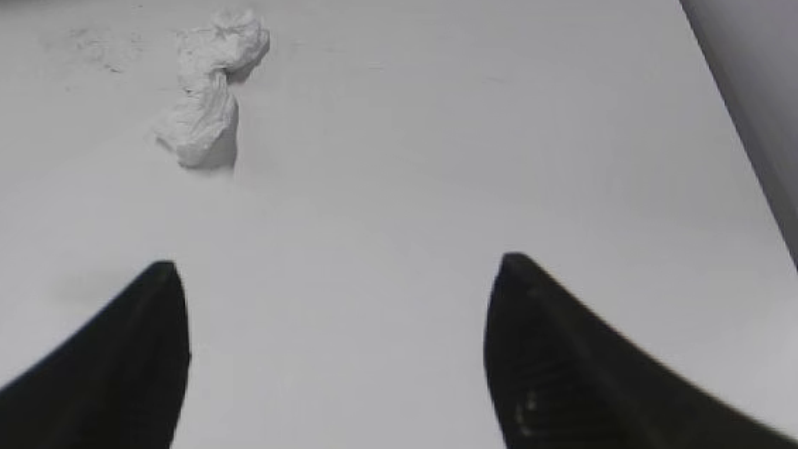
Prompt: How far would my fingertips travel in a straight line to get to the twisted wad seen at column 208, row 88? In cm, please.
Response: 32.2 centimeters

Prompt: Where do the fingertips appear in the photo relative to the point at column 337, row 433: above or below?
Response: above

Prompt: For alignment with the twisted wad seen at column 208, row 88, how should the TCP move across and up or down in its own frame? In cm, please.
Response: left by 7.6 centimeters, then down by 5.6 centimeters

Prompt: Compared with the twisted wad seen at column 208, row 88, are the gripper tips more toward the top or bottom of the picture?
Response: bottom

